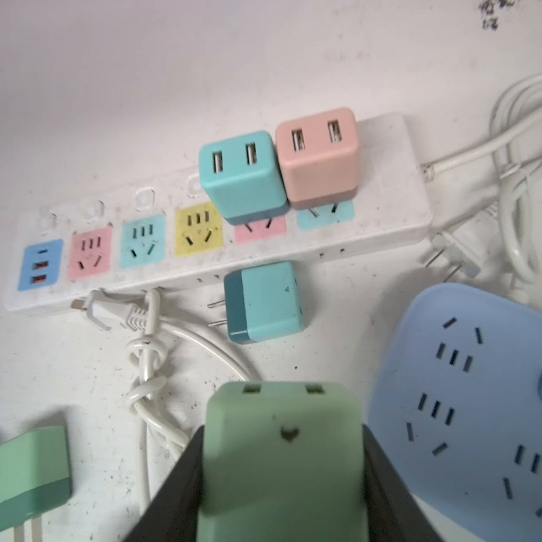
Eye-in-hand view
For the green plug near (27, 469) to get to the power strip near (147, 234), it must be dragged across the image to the right.
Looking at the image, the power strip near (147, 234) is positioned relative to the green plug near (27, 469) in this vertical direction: up.
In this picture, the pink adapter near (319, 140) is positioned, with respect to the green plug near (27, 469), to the right.
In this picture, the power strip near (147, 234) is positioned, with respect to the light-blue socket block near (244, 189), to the left.
